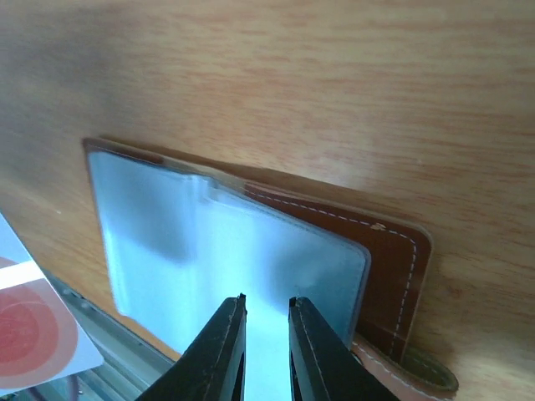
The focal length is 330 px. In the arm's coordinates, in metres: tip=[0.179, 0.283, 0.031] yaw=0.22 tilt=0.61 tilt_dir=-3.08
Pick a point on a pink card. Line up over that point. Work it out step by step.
Pink card: pixel (45, 347)
Where the gripper would land: (294, 288)
Gap right in the picture ≈ -0.061 m
Gap up in the picture ≈ -0.017 m
Picture right, in the arm's axes = (cos(yaw), sin(yaw)) = (cos(0.22), sin(0.22)) = (0.976, 0.218)
Picture up, in the arm's axes = (-sin(yaw), cos(yaw)) = (-0.218, 0.976)
Move = gap right · picture right + gap up · picture up = -0.061 · (0.976, 0.218) + (-0.017) · (-0.218, 0.976) = (-0.056, -0.030) m
Goal = tip + move = (0.179, 0.283) + (-0.056, -0.030) = (0.123, 0.253) m
Length of the move = √((-0.056)² + (-0.030)²) = 0.064 m
Lined up before the move (within 0.02 m)? 0.064 ≥ 0.02, so no
